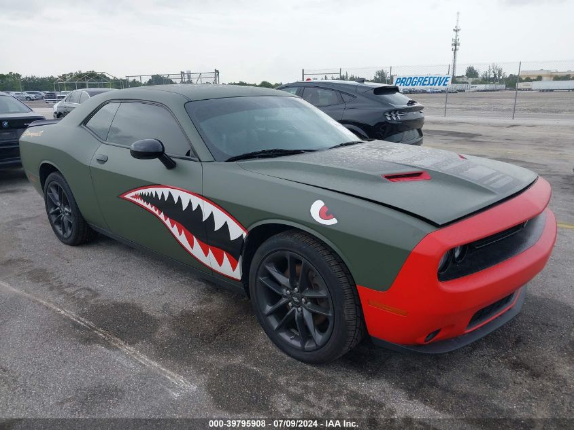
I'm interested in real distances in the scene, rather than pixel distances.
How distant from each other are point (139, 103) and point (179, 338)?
1.88 m

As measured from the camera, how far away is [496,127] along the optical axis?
15013mm

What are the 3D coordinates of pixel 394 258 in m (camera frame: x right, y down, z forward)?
(0.48, 0.20, 2.07)

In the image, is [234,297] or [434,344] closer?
[434,344]

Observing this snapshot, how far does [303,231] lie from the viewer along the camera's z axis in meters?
2.42

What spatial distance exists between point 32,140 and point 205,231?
2.83 m

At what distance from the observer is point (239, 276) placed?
2844mm

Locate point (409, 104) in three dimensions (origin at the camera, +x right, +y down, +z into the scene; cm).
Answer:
(202, -181, 758)

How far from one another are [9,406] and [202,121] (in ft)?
6.50

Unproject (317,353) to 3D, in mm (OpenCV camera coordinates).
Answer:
(163, 746, 2479)

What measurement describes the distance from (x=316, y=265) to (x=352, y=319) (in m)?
0.32

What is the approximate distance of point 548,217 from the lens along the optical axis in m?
2.86

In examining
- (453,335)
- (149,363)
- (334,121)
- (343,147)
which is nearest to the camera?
(453,335)

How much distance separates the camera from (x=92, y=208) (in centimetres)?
394

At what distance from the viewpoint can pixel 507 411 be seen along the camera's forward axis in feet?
7.15

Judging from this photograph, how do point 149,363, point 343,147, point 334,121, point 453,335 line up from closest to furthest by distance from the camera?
1. point 453,335
2. point 149,363
3. point 343,147
4. point 334,121

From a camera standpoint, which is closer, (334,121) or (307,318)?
(307,318)

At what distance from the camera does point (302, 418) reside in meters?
2.18

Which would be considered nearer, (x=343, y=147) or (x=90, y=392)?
(x=90, y=392)

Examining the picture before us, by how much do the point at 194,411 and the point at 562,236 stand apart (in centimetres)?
397

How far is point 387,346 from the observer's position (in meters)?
2.27

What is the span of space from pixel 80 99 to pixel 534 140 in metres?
12.8

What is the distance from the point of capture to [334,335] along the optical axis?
2358 millimetres
